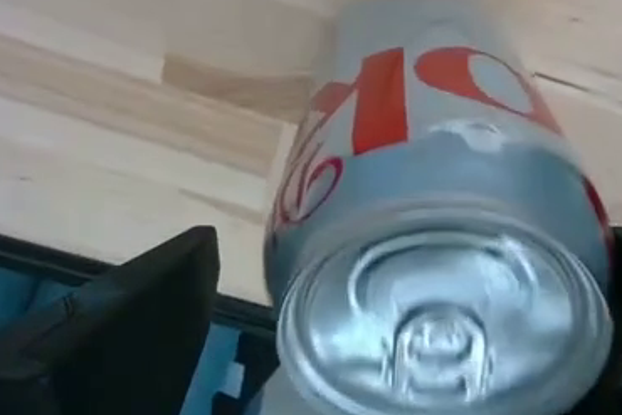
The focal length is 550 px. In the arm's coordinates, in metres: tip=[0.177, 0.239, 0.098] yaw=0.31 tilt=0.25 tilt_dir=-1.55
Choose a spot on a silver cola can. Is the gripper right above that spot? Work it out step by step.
Silver cola can: pixel (442, 259)
Going straight down, the gripper lands at: (422, 254)
Error right in the image ≈ 0.002 m
Error up in the image ≈ 0.013 m
Image right, in the arm's axes = (cos(yaw), sin(yaw)) = (cos(0.31), sin(0.31)) = (0.952, 0.305)
Image up, in the arm's axes = (-sin(yaw), cos(yaw)) = (-0.305, 0.952)
Move = error right × image right + error up × image up = 0.002 × (0.952, 0.305) + 0.013 × (-0.305, 0.952) = (-0.002, 0.013) m
New position = tip + move = (0.177, 0.239) + (-0.002, 0.013) = (0.175, 0.252) m
Length of the move = √((-0.002)² + 0.013²) = 0.013 m
Lined up (within 0.02 m)? 0.013 < 0.02, so yes
